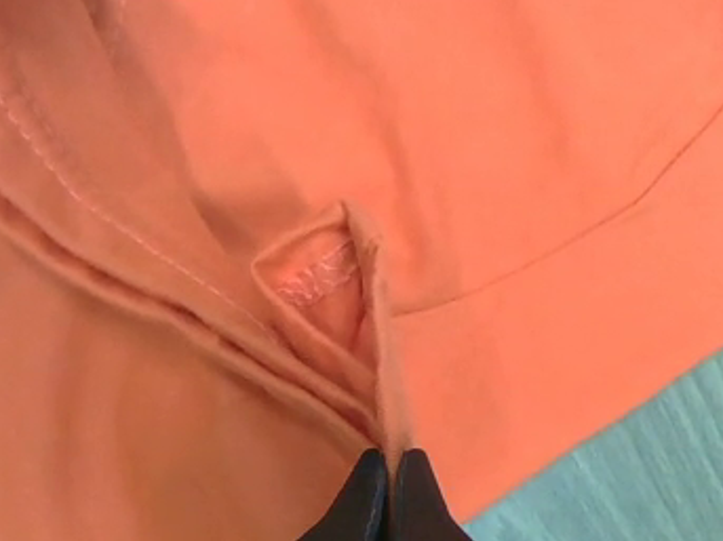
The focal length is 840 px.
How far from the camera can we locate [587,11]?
0.246 meters

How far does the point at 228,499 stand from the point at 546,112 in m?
0.138

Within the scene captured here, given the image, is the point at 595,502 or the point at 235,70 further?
the point at 595,502

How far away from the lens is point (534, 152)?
0.782ft

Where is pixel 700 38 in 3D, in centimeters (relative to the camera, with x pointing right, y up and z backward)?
(10.2, 6.9, -25.1)

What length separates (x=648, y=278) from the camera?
0.243m

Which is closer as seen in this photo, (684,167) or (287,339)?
(287,339)

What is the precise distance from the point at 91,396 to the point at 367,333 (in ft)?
0.229

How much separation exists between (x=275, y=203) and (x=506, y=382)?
0.081m

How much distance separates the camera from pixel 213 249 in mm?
209

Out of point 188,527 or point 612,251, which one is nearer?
point 188,527

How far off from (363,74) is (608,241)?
0.275 feet

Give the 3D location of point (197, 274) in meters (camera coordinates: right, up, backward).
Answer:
(-0.039, -0.001, -0.205)

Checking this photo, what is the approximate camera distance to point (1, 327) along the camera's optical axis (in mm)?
203

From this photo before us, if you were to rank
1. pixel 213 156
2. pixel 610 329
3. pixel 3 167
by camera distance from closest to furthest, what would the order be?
pixel 3 167 → pixel 213 156 → pixel 610 329

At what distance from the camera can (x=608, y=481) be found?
0.802ft

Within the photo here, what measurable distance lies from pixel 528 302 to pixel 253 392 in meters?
0.081

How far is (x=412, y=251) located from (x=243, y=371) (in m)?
0.056

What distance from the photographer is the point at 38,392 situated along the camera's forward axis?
0.670ft

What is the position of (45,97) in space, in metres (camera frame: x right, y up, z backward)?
(-0.072, 0.039, -0.201)

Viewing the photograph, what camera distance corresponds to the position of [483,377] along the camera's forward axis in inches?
9.15

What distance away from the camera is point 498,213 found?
0.235 meters

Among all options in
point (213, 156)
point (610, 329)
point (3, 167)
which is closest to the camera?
point (3, 167)
